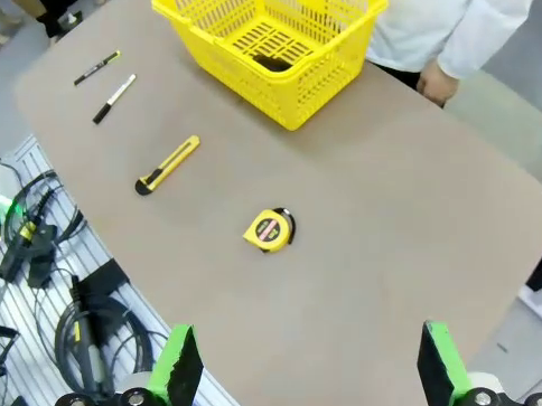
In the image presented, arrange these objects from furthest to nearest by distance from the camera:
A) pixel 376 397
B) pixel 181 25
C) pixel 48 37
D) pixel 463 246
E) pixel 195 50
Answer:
pixel 48 37, pixel 195 50, pixel 181 25, pixel 463 246, pixel 376 397

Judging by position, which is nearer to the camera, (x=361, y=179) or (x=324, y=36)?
(x=361, y=179)

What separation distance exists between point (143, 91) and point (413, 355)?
708mm

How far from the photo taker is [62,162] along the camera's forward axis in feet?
2.51

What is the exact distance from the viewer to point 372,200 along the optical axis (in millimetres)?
631

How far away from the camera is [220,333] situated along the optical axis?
581mm

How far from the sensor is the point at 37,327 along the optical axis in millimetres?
778

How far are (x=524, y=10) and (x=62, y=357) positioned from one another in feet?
3.60

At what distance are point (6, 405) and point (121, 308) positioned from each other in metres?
0.41

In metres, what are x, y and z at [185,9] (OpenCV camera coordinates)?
(-0.167, -0.364, 0.700)

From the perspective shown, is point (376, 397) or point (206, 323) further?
point (206, 323)

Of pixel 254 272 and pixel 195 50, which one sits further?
pixel 195 50

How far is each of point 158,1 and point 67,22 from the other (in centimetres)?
228.0

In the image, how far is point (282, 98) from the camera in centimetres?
59.4

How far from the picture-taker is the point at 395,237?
0.60 m

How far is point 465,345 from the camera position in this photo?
51.7 centimetres

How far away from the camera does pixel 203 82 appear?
2.586 ft

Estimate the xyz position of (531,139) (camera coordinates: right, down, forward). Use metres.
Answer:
(1.230, -0.312, 1.646)

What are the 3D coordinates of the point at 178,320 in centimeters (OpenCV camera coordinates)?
(-14.4, 17.9, 59.8)

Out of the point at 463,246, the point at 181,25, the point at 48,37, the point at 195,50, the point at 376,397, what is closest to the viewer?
the point at 376,397

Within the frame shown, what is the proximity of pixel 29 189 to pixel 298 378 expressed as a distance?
809 millimetres

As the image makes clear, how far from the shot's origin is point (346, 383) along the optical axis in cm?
52.6

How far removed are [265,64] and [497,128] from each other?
1.46 meters
